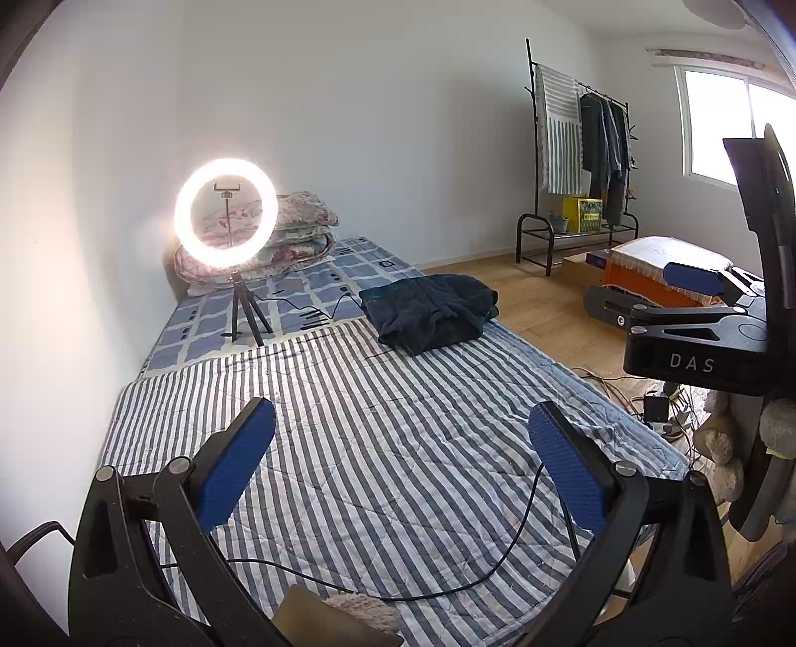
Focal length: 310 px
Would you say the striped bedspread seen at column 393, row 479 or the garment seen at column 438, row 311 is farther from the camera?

garment

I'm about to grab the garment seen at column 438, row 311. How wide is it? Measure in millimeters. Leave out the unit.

317

